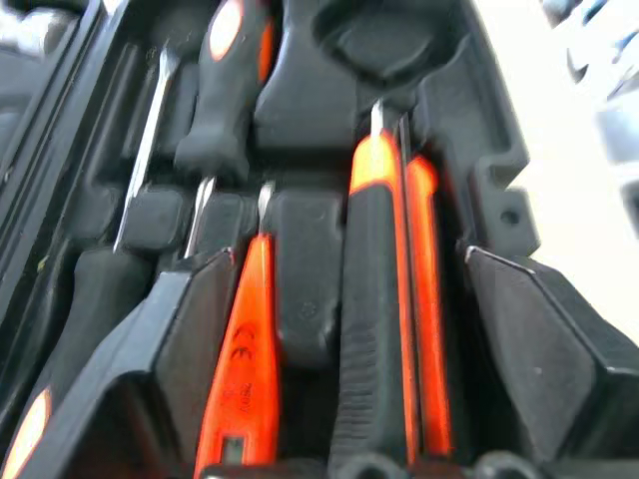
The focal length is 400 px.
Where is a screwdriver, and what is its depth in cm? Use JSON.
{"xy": [112, 278], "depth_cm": 10.9}
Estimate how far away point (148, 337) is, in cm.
6.3
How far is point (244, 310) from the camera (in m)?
0.105
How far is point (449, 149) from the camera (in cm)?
12.3
